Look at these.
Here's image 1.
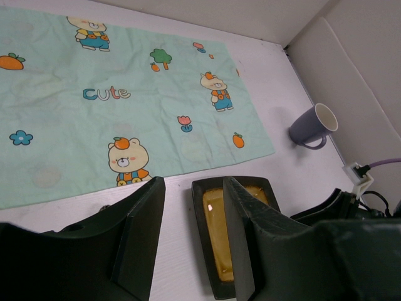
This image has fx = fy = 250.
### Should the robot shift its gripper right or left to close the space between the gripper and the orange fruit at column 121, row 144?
Left

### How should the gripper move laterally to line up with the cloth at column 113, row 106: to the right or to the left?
Left

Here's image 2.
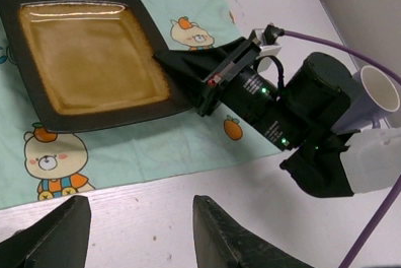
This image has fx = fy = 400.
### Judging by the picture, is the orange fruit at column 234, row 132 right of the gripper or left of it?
Right

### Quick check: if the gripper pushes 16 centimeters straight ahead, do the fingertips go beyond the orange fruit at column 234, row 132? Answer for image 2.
No

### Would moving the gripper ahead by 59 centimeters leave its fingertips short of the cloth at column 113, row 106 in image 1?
No

